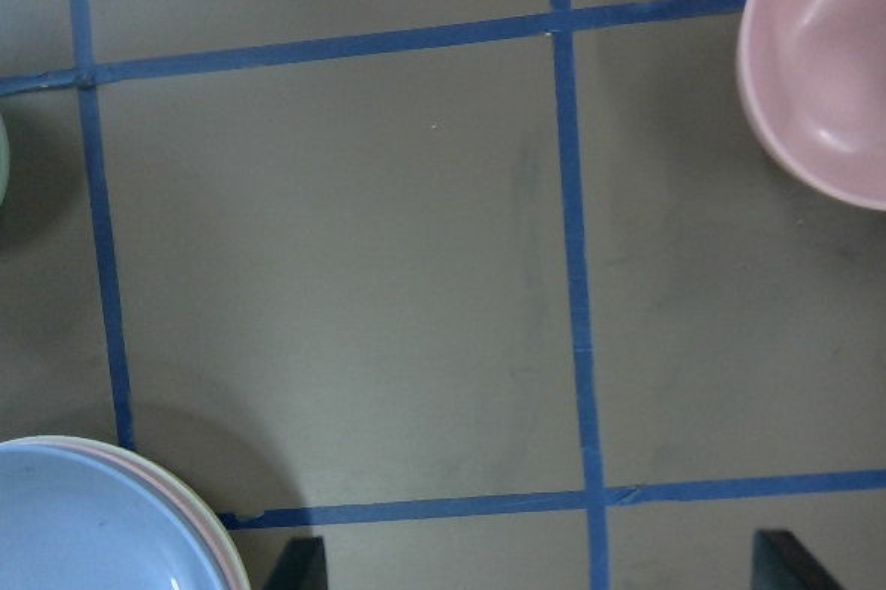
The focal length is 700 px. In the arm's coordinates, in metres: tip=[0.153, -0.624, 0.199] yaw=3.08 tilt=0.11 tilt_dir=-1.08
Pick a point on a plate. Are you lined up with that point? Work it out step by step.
Plate: at (108, 575)
Going straight down, the gripper lands at: (531, 403)
Offset right in the image ≈ -0.229 m
Offset up in the image ≈ -0.091 m
Image right, in the arm's axes = (cos(yaw), sin(yaw)) = (cos(3.08), sin(3.08)) = (-0.998, 0.062)
Image up, in the arm's axes = (-sin(yaw), cos(yaw)) = (-0.062, -0.998)
Move = offset right × image right + offset up × image up = -0.229 × (-0.998, 0.062) + (-0.091) × (-0.062, -0.998) = (0.234, 0.077) m
New position = tip + move = (0.153, -0.624) + (0.234, 0.077) = (0.387, -0.547) m
Distance to move = √(0.234² + 0.077²) = 0.246 m
Lined up (within 0.02 m)? 0.246 ≥ 0.02, so no
